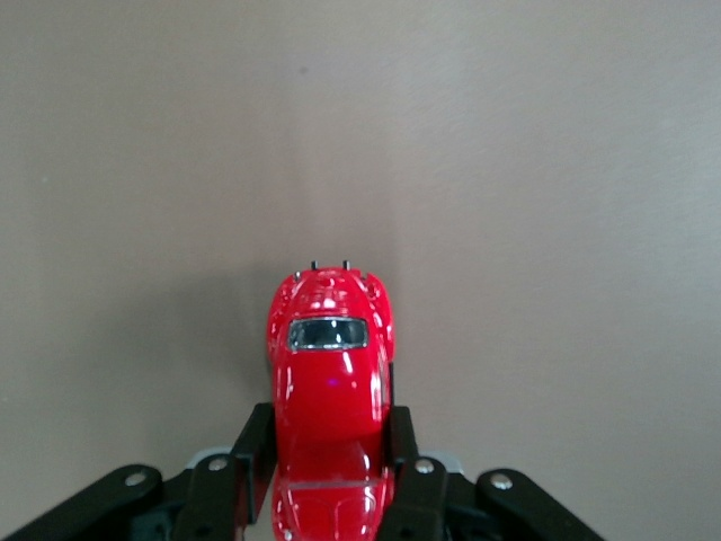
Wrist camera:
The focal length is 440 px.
How much distance lies between point (384, 373) and the toy located at (329, 361), point to point in inches?

roughly 0.8 in

Give the 3D distance separating point (334, 454) and point (364, 419). [inches]

roughly 0.6 in

Does point (124, 195) appear closer to the camera than point (568, 522) in this picture? Return a boolean.

false

the depth at the toy located at (329, 361) in inches?

roughly 5.3 in

